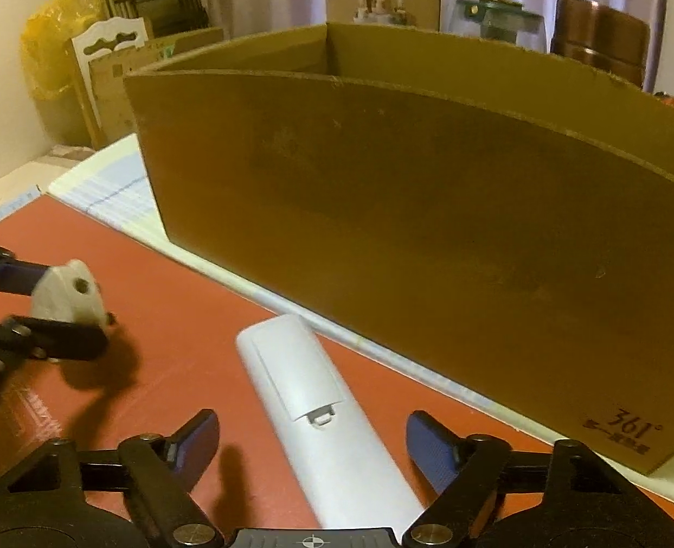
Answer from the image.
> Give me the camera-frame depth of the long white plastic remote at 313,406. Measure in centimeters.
15.7 centimeters
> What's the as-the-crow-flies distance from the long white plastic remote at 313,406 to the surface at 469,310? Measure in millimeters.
73 millimeters
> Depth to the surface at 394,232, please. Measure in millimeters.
153 millimeters
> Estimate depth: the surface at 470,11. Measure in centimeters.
35.3 centimeters
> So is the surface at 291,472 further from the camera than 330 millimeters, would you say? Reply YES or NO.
NO
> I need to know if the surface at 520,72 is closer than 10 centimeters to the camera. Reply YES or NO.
NO
